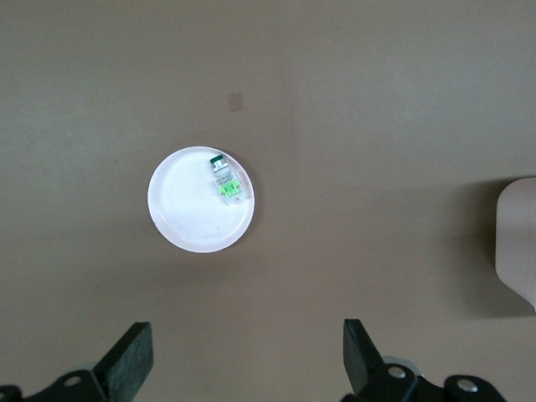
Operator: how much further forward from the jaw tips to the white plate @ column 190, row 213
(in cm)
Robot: 41.6 centimeters forward.
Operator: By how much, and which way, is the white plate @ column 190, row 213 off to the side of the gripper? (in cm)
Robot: Estimate: 13.3 centimeters left.
